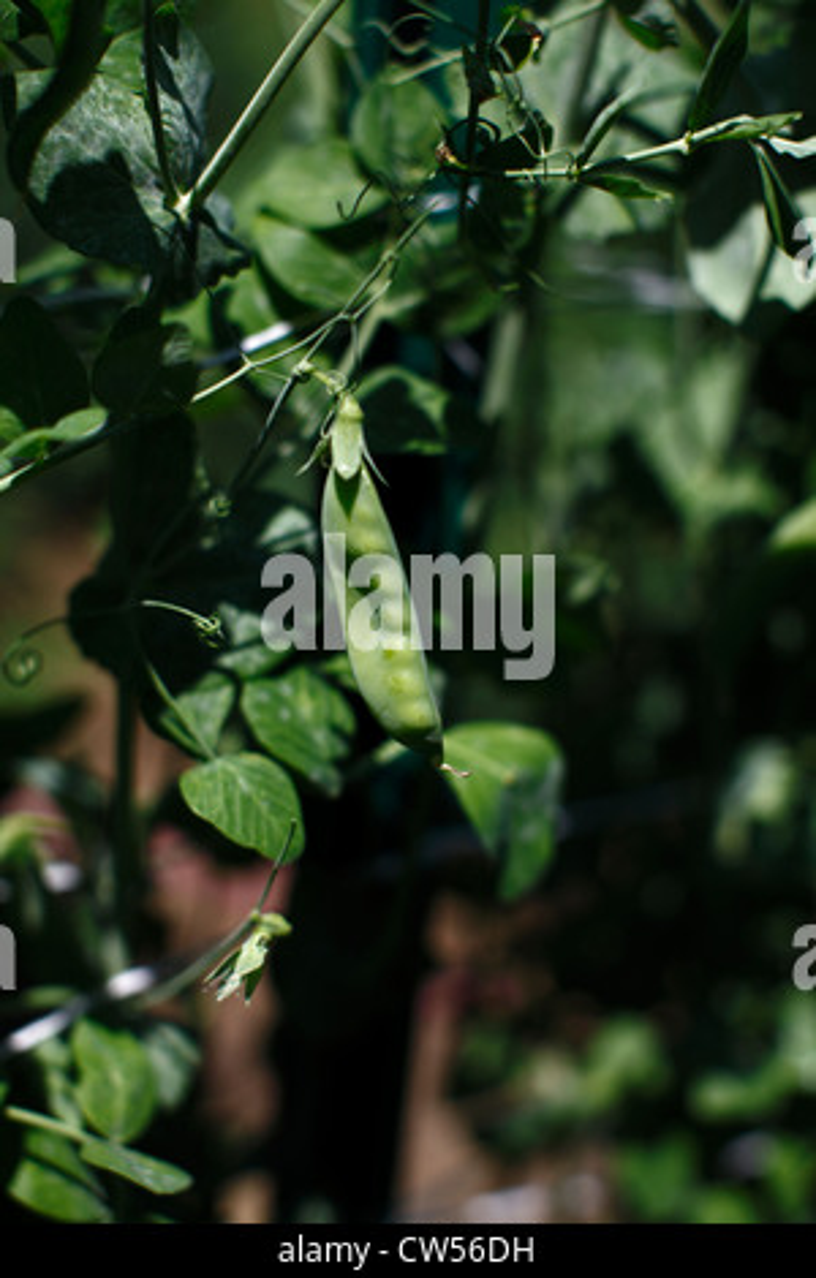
**Measure the pea leaf near column 126, row 169 to the hanging pea pod near column 379, row 613, straight line. [millimetres]**
Just about 109 mm.

**What depth would a depth sensor at the camera report for the hanging pea pod near column 379, row 613 in millimetres?**
I'd say 360 mm.

**At what distance from the camera does the surface at column 47, row 447 appear in millimetres?**
About 361 mm from the camera.

**distance camera the pea leaf near column 126, row 169
[millimetres]**
369 mm or so.

**Could you estimate how far the surface at column 129, row 651 is from the camera in millimetres?**
Roughly 394 mm from the viewpoint.

**What's the camera's distance to the surface at column 730, row 191 in millimetres?**
About 446 mm from the camera.

**How far away from the viewer does the surface at column 393, row 118 sit in millimetres?**
That's 420 mm.

**How long would a straight line from the surface at column 393, row 118 to the surface at column 730, row 191 be in millimetres?**
About 91 mm.

